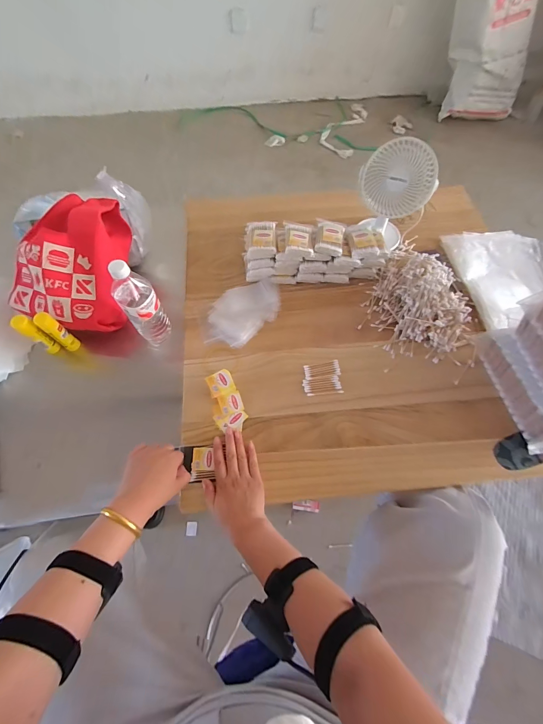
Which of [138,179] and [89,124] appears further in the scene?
[89,124]

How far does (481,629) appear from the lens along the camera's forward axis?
399 mm

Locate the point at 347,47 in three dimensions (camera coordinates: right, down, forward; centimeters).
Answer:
(41.5, -172.6, 169.2)

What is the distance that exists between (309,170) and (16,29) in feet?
5.06

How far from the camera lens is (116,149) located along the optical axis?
5.357ft

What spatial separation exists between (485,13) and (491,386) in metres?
2.02

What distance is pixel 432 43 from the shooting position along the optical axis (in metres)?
1.69

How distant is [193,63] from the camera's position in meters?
1.64

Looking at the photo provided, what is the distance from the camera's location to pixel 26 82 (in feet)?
5.31

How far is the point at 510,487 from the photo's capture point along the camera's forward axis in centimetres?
96.1

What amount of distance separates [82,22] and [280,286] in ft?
6.29

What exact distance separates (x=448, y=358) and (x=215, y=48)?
6.568 ft

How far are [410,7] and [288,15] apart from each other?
2.066 ft

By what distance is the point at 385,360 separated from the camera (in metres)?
0.63

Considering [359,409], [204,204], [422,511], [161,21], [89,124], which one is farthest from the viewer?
[89,124]

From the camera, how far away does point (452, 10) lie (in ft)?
5.17

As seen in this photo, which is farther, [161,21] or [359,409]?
[161,21]

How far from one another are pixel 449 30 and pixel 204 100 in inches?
53.29

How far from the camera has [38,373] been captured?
673mm

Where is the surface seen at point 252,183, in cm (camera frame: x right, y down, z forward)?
(-9.4, -89.7, 155.0)

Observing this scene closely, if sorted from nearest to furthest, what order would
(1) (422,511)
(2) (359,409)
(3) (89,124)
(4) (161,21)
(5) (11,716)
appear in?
1. (5) (11,716)
2. (1) (422,511)
3. (2) (359,409)
4. (4) (161,21)
5. (3) (89,124)

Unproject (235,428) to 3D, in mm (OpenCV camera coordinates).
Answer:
(-66, 122, 570)

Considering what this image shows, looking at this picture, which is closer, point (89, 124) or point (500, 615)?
point (500, 615)
